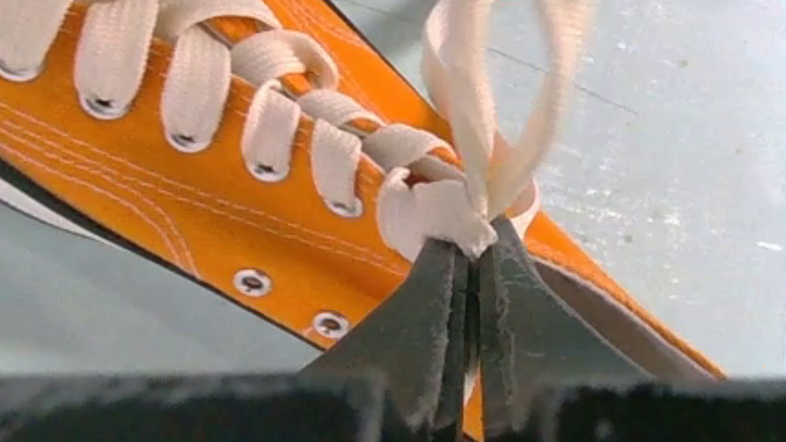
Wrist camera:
What sign is the shoe's horizontal offset from centre if leftward counts as positive, positive or negative?
positive
Which word, right or left, makes 'the shoe is not to the ___ of the gripper' true from the camera's view?
right
